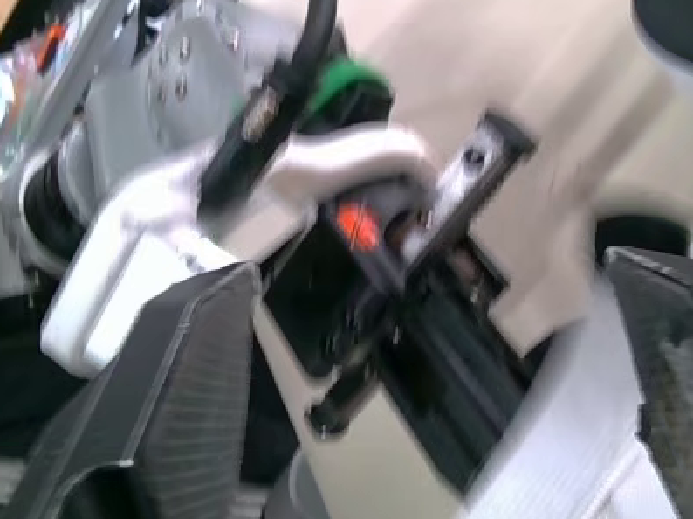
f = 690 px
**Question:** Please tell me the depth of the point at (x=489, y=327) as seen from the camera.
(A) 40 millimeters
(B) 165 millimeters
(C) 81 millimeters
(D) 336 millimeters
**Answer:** (B) 165 millimeters

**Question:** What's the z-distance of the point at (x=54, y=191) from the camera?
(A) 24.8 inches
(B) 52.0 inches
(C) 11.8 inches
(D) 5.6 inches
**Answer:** (C) 11.8 inches

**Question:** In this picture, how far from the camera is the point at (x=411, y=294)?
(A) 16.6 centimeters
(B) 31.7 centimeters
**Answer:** (A) 16.6 centimeters

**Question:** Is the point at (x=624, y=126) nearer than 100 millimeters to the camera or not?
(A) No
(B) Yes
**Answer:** (A) No

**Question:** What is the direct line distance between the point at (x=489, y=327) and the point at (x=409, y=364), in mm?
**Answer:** 21 millimeters

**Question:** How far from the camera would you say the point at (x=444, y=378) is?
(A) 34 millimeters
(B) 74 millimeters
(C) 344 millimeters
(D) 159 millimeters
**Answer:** (D) 159 millimeters

